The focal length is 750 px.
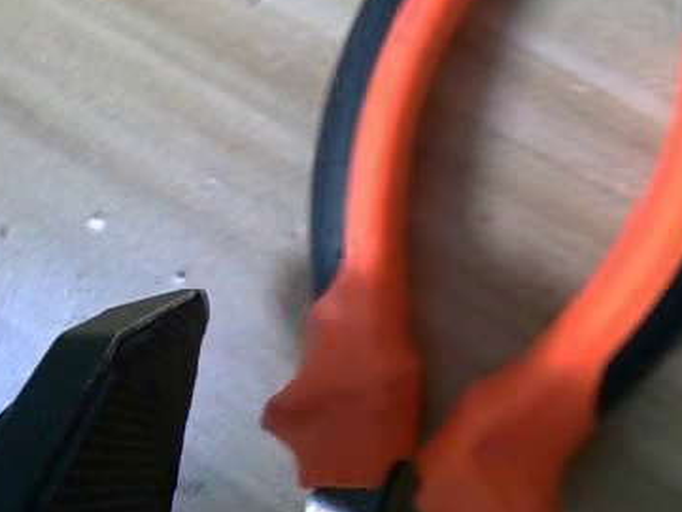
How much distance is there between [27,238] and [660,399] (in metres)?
0.10

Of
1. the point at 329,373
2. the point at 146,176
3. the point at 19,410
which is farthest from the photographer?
the point at 146,176

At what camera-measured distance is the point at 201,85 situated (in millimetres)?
126

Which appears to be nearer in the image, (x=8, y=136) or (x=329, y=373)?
(x=329, y=373)

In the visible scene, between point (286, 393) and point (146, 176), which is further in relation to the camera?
point (146, 176)

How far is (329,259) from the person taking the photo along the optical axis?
0.346 feet

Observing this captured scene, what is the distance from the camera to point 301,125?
0.12 m

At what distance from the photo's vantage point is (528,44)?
110mm

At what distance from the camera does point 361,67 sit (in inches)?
4.19

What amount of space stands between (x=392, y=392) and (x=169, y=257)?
47mm

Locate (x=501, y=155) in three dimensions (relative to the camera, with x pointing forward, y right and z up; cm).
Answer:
(11.0, 2.4, 1.5)

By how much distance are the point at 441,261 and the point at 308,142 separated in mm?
29

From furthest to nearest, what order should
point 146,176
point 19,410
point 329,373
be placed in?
point 146,176 → point 329,373 → point 19,410

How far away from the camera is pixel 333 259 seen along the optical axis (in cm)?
10.5

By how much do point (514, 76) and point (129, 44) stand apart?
0.07m

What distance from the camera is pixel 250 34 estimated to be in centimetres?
12.4

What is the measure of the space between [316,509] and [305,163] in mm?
53

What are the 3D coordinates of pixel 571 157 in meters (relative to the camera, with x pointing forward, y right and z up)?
(0.108, 0.034, 0.014)

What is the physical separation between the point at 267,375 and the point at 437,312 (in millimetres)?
29

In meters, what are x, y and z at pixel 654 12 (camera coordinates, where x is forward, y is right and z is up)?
(0.106, 0.046, 0.036)

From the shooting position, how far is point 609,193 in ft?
0.35

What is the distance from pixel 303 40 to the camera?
0.398 ft

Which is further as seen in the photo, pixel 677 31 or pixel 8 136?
pixel 8 136
